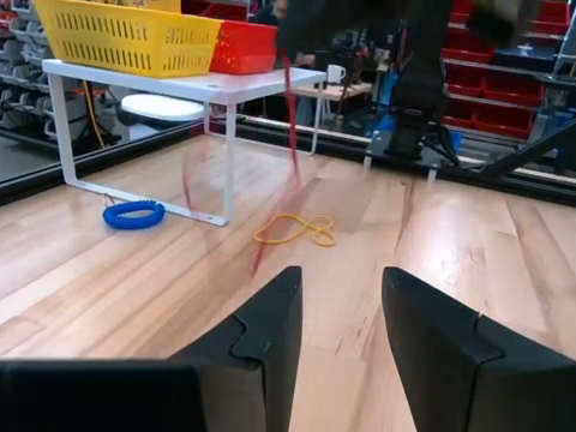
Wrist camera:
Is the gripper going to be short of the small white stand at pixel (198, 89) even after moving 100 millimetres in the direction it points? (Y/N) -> Y.
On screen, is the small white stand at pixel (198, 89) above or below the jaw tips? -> Above.
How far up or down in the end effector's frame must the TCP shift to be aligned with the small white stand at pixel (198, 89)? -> Up by 46 millimetres.
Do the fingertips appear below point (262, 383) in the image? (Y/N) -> N.
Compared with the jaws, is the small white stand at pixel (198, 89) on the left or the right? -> Left.
